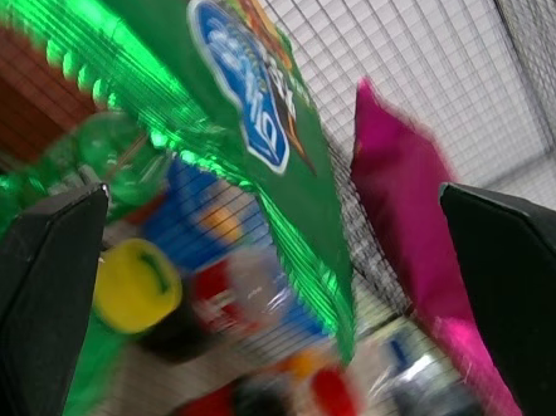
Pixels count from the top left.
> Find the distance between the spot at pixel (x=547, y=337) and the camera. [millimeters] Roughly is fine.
It's about 77 millimetres away.
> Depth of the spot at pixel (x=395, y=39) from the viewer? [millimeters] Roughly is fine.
I'd say 572 millimetres.
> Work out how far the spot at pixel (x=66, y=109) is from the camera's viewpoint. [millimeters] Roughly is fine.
Approximately 339 millimetres.
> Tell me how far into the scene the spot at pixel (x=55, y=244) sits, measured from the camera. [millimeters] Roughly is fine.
Its depth is about 74 millimetres.
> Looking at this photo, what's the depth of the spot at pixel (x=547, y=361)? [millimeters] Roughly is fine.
Maybe 78 millimetres.
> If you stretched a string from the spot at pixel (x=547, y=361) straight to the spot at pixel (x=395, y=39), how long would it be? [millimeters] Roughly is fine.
About 548 millimetres apart.
